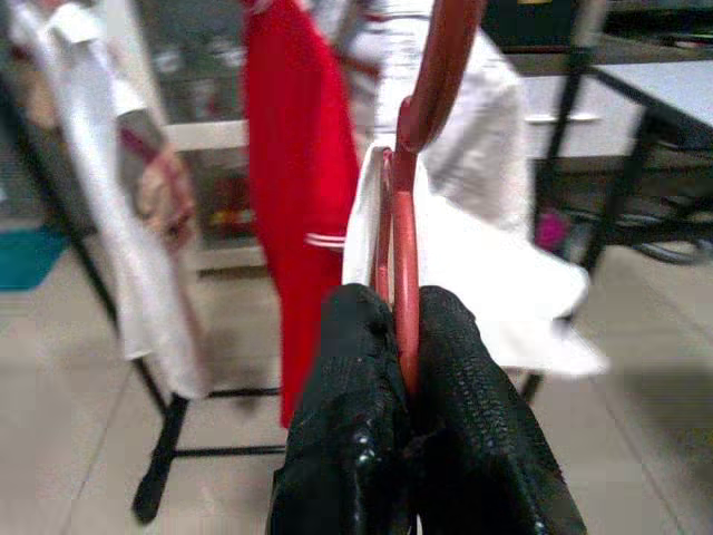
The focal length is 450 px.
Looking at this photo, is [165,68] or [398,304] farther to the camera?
[165,68]

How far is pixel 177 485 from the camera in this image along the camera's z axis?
887 millimetres

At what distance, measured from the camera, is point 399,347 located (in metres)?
0.075

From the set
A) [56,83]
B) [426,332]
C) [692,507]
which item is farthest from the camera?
[692,507]

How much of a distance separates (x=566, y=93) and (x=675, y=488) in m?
0.791

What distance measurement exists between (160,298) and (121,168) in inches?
8.97

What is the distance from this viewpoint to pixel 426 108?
74mm

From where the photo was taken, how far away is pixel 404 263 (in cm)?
8.4

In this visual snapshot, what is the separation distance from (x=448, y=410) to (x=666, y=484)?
107.4cm

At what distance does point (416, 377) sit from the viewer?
0.236ft

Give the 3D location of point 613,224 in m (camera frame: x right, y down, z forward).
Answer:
(0.375, -0.055, 0.646)

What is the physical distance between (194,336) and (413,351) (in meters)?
0.680

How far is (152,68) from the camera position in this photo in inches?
39.77

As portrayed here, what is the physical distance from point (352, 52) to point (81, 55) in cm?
26.8

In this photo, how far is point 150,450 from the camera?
3.083 feet

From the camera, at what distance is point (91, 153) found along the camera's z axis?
52.1 centimetres

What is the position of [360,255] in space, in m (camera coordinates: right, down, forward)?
(0.002, -0.002, 0.131)

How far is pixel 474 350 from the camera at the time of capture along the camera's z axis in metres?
0.069

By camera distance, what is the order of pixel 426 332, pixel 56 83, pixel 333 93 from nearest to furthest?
pixel 426 332 → pixel 333 93 → pixel 56 83

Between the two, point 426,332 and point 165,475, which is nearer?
point 426,332

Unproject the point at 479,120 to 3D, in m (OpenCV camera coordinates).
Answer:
(0.129, -0.143, 0.455)

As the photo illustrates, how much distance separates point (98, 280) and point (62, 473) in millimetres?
462

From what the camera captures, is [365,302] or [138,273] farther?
[138,273]
